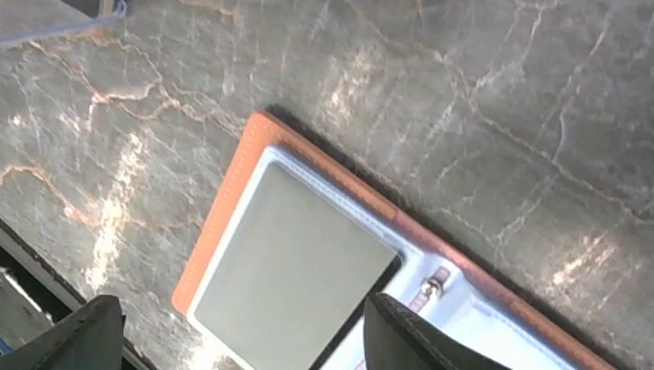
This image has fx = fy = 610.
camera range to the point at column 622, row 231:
170 millimetres
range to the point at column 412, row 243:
194 millimetres
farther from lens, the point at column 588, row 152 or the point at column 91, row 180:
the point at column 91, row 180
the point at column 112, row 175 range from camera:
259 millimetres
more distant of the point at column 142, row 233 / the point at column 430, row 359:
the point at column 142, row 233
